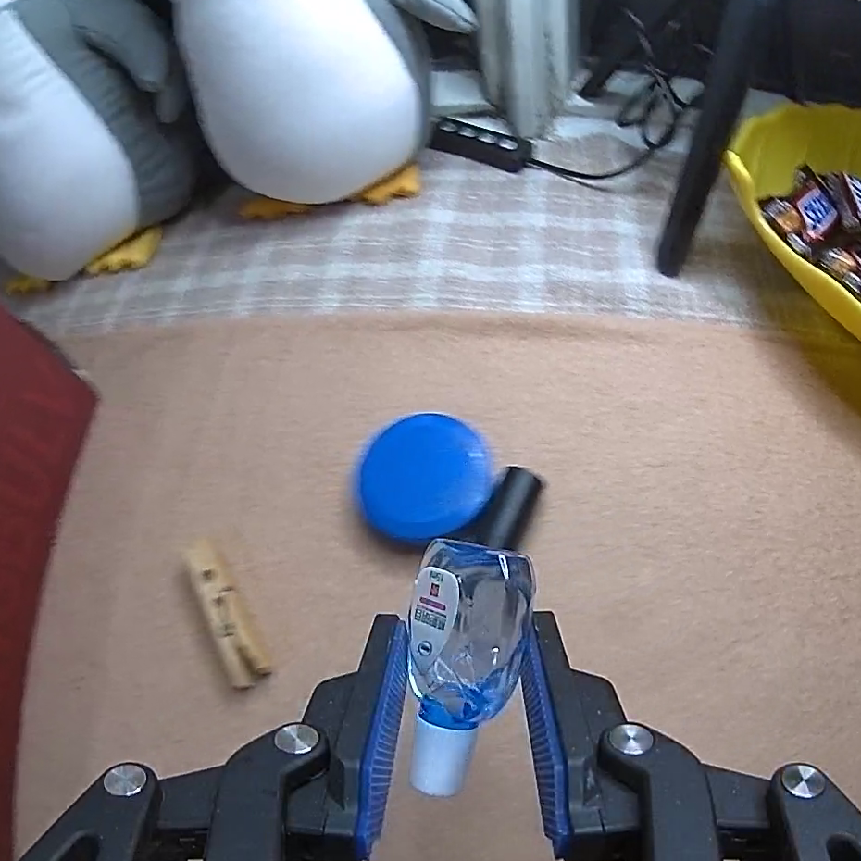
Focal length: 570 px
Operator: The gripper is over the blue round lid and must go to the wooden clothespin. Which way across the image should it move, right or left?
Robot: Left
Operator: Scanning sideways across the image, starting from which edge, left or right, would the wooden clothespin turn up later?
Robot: Right
